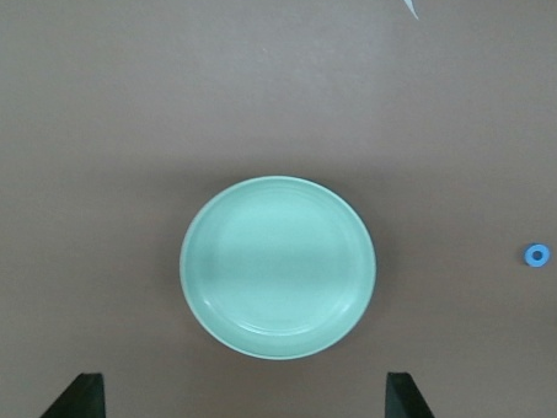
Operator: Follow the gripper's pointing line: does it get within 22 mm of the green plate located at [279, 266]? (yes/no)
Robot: no
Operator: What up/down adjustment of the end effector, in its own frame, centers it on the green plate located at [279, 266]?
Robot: down by 36 mm
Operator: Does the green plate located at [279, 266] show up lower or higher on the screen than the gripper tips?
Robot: higher
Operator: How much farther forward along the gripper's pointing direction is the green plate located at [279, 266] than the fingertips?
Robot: 346 mm
